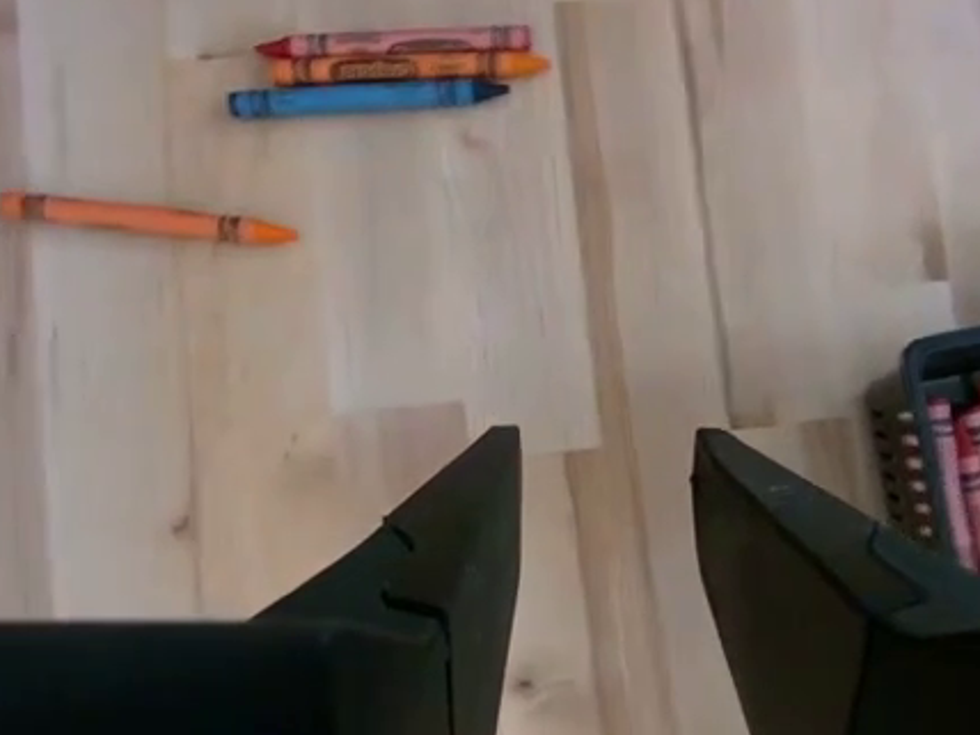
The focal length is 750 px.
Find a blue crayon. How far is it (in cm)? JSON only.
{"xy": [323, 99], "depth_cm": 24.3}
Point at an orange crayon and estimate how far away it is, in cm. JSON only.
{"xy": [152, 220], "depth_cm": 23.7}
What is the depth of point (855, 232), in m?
0.263
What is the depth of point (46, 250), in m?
0.238
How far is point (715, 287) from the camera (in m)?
0.257
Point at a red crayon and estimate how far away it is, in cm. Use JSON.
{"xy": [971, 465], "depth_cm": 24.9}
